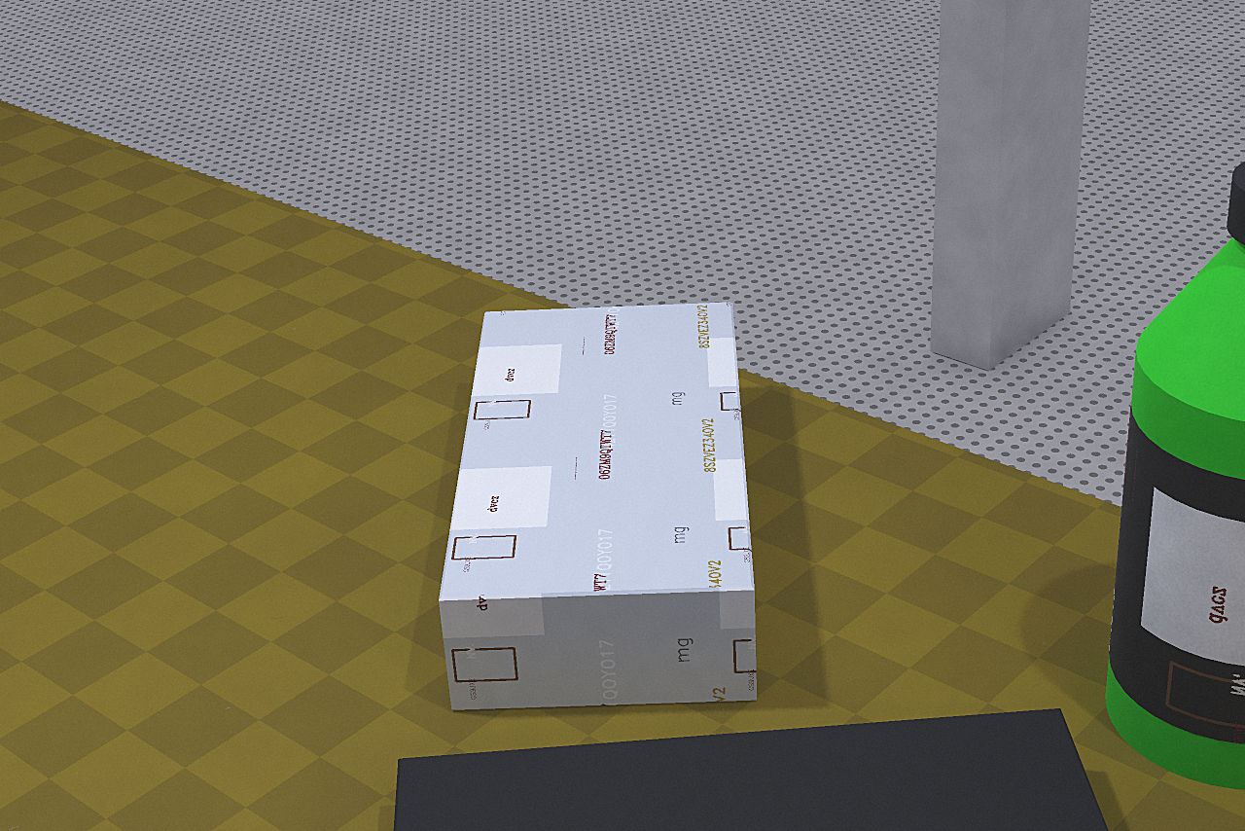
**What's the minimum gripper opening that fits around the box at (601, 514)?**
85 mm

